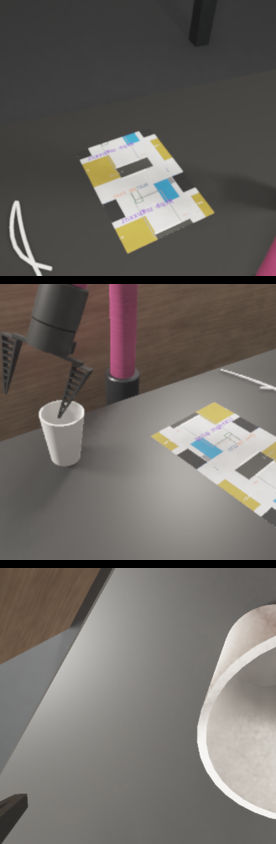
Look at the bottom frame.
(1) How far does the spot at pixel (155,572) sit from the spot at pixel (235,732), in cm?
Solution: Close to 10.8 cm.
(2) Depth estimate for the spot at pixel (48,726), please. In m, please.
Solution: Somewhere near 0.256 m.
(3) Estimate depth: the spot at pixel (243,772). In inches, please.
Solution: The depth is 4.9 in.
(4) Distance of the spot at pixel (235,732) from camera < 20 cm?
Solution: yes
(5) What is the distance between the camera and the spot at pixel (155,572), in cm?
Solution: 17.8 cm, roughly.
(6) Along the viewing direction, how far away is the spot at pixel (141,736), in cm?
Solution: Depth: 23.8 cm.
